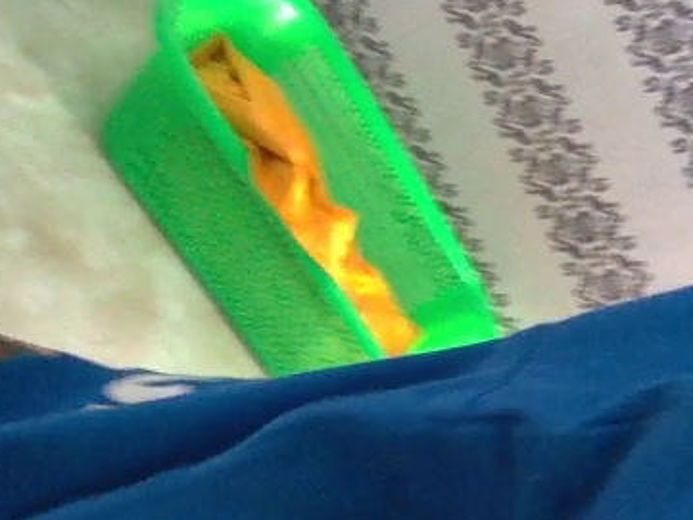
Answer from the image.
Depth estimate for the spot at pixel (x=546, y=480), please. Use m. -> Around 0.097 m.
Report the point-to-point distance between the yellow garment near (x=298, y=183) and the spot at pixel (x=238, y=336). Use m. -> Around 0.143 m.
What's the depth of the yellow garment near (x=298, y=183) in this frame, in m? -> Around 0.424 m.
